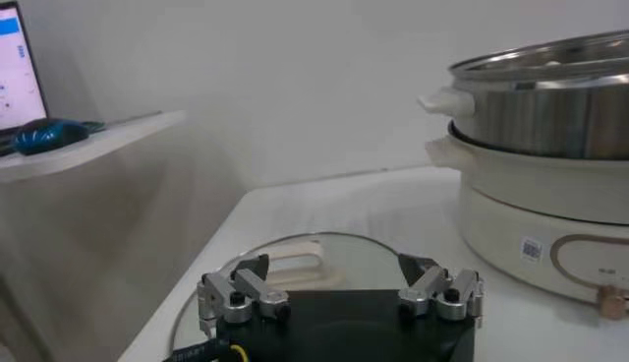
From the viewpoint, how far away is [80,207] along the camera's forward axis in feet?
2.726

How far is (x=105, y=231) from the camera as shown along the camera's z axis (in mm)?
850

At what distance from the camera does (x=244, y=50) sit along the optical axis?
658 mm

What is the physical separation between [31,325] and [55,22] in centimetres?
92.1

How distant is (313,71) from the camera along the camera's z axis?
659 mm

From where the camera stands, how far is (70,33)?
0.682 meters

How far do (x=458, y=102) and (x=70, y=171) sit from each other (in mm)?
896

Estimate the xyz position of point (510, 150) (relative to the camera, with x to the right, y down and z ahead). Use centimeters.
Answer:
(17.6, -3.0, 29.3)

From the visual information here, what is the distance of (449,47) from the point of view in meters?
0.617

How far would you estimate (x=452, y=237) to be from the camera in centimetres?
43.9

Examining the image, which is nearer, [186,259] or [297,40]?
[297,40]

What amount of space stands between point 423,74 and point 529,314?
1.575 ft

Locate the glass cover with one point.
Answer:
[296, 258]

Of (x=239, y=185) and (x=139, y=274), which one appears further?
(x=139, y=274)

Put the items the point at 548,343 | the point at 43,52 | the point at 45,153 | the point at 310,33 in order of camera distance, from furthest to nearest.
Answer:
the point at 43,52, the point at 310,33, the point at 45,153, the point at 548,343

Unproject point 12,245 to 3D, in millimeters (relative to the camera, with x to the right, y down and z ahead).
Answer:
(-858, 172, 899)

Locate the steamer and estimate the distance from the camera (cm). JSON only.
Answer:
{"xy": [550, 148], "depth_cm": 26.3}

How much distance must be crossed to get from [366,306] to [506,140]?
226 mm

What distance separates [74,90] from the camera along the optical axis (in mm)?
724
